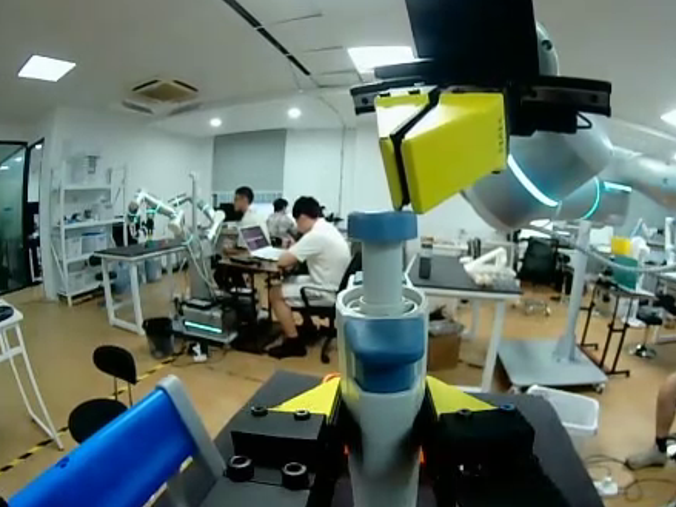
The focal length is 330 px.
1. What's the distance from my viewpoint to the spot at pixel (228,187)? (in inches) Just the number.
238.9
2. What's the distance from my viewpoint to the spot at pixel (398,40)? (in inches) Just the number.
93.3
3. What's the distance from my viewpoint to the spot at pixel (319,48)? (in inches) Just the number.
102.4
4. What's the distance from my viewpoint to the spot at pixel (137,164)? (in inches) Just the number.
174.4
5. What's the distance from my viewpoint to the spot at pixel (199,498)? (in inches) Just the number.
14.4
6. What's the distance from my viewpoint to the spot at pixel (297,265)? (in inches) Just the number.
102.6
